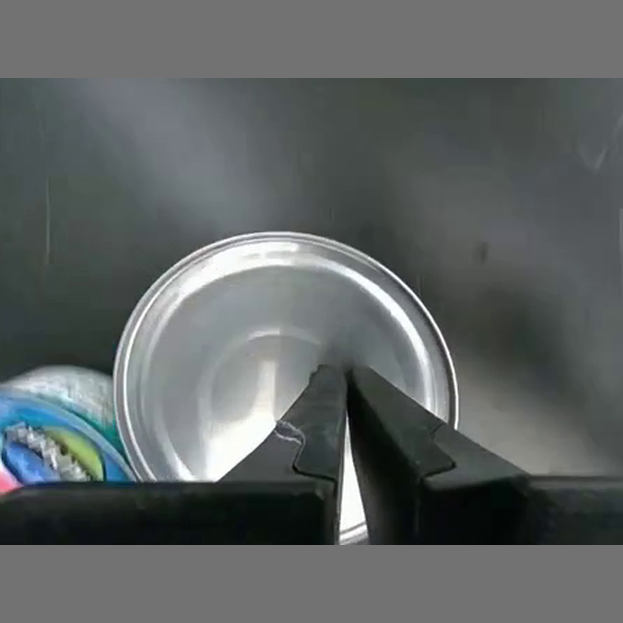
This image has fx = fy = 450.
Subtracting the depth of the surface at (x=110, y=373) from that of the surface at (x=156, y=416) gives -0.023 m.
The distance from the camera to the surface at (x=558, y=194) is 0.127 m.
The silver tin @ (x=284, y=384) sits 0.135 m from the camera.
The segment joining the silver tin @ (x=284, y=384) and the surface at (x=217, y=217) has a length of 0.055 m.
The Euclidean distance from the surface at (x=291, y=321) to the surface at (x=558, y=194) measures 0.084 m.
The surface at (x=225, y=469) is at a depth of 0.134 m.
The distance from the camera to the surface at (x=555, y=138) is 0.125 m.
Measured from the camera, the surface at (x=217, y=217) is 0.140 m away.
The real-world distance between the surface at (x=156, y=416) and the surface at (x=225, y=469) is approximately 0.026 m.
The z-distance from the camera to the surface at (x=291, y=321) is 0.131 m.
